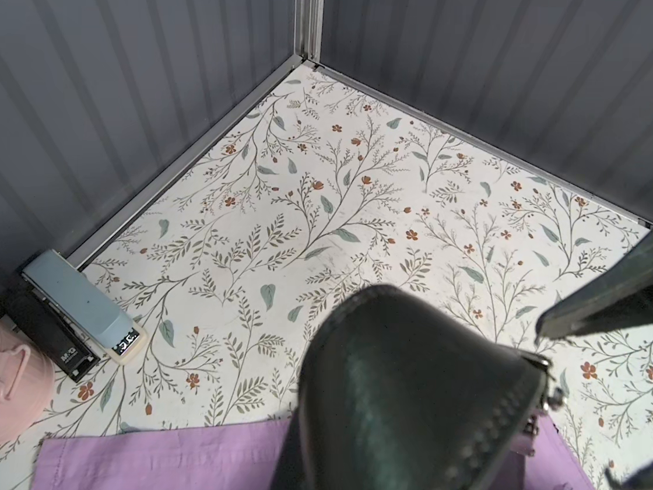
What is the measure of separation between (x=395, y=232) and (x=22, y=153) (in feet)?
1.43

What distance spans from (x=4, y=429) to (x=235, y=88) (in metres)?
0.50

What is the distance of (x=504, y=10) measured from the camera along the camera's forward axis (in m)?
0.54

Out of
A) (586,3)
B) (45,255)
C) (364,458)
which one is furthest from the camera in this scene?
(586,3)

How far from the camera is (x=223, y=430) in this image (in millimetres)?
410

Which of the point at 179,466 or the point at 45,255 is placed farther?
the point at 45,255

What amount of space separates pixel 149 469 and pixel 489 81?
0.67 metres

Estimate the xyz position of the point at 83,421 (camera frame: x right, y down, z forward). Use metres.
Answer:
(-0.241, 0.161, 0.404)

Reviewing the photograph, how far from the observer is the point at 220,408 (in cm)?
42.1

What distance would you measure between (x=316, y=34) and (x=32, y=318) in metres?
0.62

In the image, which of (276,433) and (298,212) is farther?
(298,212)

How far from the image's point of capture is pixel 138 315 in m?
0.46

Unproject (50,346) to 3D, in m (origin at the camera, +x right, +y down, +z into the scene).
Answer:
(-0.273, 0.092, 0.397)

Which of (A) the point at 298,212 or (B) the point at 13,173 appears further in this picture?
(A) the point at 298,212

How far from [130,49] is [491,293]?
1.705 feet

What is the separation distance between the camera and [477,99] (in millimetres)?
662

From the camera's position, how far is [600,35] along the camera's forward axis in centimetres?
50.5

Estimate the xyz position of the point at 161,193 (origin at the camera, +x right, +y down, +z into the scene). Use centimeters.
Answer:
(-23.5, -7.0, 55.3)

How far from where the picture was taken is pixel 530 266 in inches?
21.15

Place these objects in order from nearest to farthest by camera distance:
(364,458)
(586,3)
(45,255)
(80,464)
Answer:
(364,458) → (80,464) → (45,255) → (586,3)

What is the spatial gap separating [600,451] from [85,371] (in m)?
0.54

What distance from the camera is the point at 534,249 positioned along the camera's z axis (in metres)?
0.55

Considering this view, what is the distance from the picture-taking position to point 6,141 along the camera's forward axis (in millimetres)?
367
